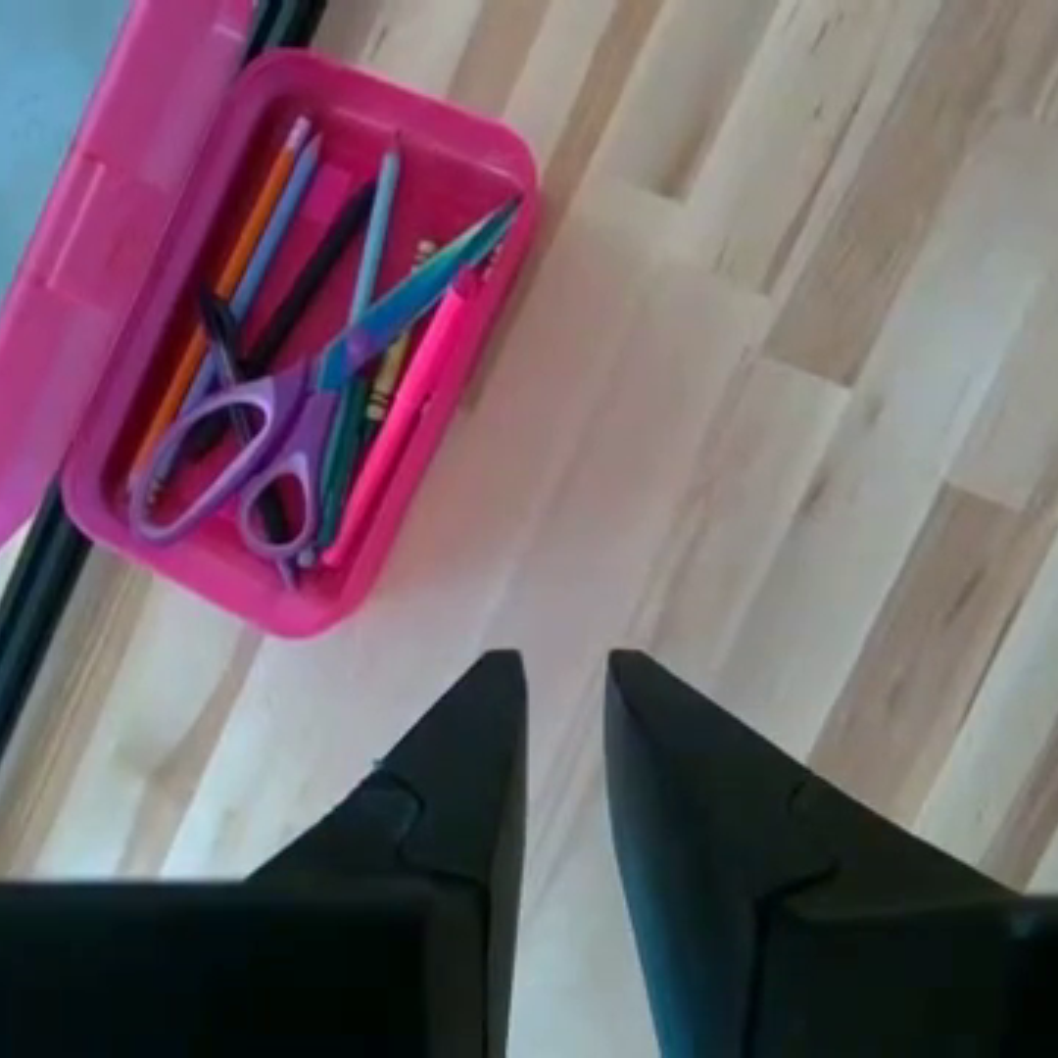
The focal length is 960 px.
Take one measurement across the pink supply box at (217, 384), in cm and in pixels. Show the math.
Physical span ~ 22.4 cm
Edge pixels: (141, 562), (353, 71)
Apparent span = sqrt((353 - 141)**2 + (562 - 71)**2) = 535 px
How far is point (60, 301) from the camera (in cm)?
26.4
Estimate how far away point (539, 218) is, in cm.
39.8
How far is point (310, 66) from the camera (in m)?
0.40
